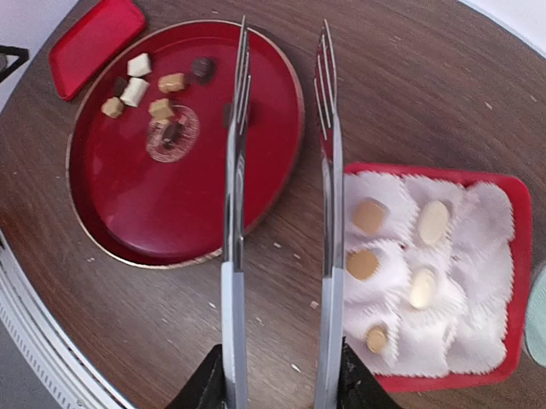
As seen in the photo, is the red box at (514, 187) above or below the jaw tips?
In the photo, the red box at (514, 187) is above the jaw tips.

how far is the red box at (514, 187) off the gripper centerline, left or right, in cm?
For the red box at (514, 187): 21.2 centimetres to the right.

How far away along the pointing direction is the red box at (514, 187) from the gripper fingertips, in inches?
Estimated 5.0 inches.

